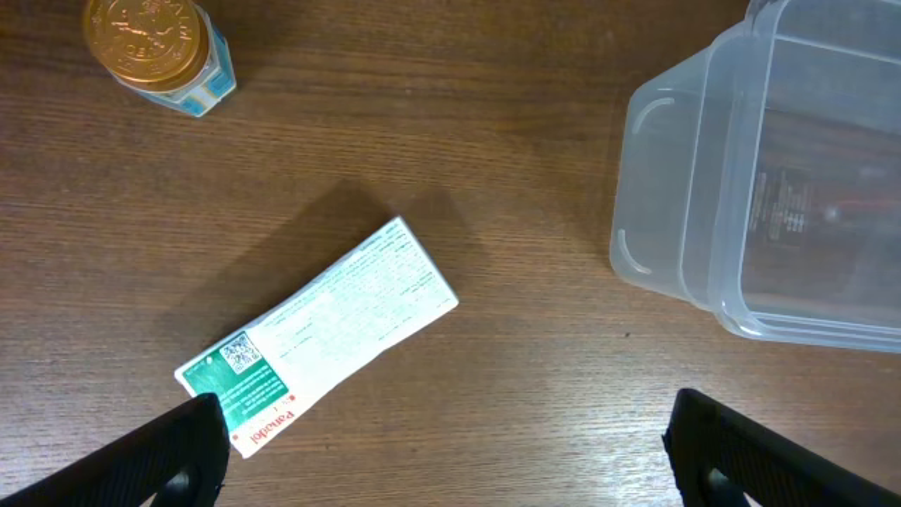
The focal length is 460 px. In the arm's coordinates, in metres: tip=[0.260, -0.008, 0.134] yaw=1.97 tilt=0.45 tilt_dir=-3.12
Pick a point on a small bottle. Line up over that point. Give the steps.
Small bottle: at (158, 44)
Going straight down, the gripper lands at: (405, 317)
Offset right in the picture ~ -0.092 m
Offset up in the picture ~ 0.106 m
Picture right, in the arm's axes = (cos(yaw), sin(yaw)) = (cos(1.97), sin(1.97)) = (-0.389, 0.921)
Picture up, in the arm's axes = (-sin(yaw), cos(yaw)) = (-0.921, -0.389)
Move = offset right * picture right + offset up * picture up = -0.092 * (-0.389, 0.921) + 0.106 * (-0.921, -0.389) = (-0.062, -0.126) m
Goal = tip + move = (0.260, -0.008) + (-0.062, -0.126) = (0.198, -0.134) m
Length of the move = sqrt((-0.062)**2 + (-0.126)**2) = 0.140 m
Lined up to begin with (within 0.02 m)? 0.140 >= 0.02, so no
